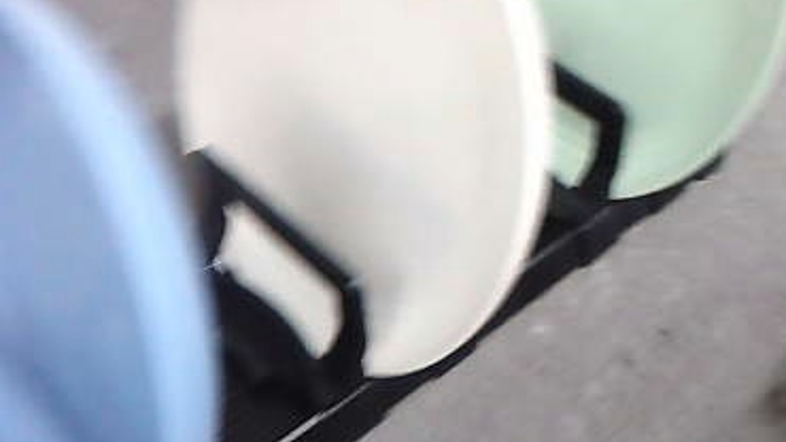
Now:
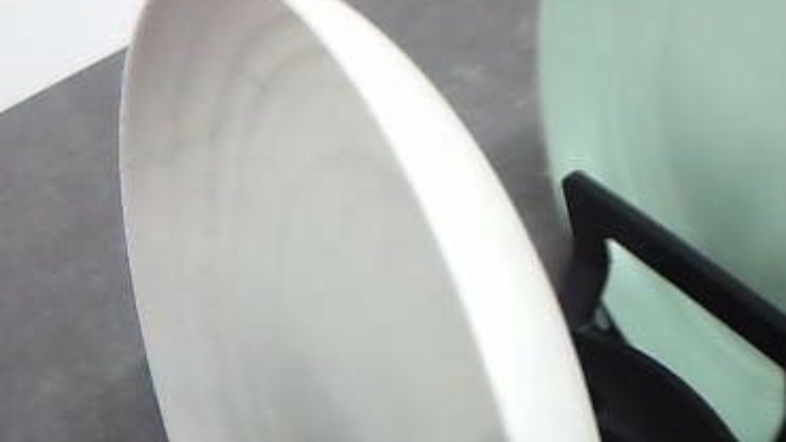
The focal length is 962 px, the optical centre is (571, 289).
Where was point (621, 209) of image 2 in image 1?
hidden
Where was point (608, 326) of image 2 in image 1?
hidden
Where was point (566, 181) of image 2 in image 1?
hidden
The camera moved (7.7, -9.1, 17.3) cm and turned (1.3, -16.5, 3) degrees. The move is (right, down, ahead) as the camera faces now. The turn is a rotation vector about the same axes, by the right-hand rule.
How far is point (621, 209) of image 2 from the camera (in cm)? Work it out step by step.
Same point in image 1: hidden, so can't triangulate
Estimated depth: about 27.6 cm
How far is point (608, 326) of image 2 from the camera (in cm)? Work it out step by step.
Same point in image 1: hidden, so can't triangulate
Estimated depth: about 31.6 cm
